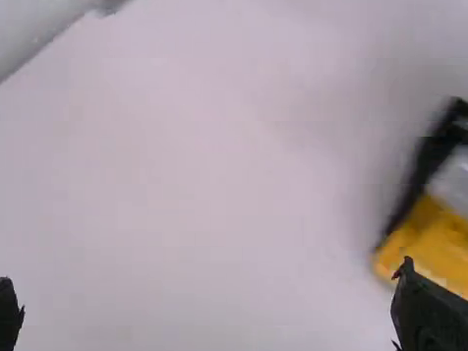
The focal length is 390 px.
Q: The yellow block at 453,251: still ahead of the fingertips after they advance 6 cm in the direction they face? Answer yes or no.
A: Yes.
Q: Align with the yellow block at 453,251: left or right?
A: Right.
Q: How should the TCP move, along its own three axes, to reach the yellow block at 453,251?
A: 15.3 cm to the right, 8.2 cm down, 11.3 cm forward.
